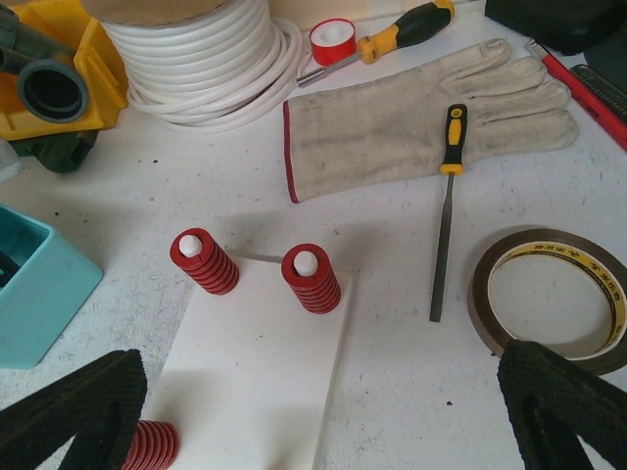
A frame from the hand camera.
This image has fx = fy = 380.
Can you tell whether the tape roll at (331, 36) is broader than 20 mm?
Yes.
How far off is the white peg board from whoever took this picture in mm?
254 mm.
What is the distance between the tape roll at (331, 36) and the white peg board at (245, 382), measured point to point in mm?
358 mm.
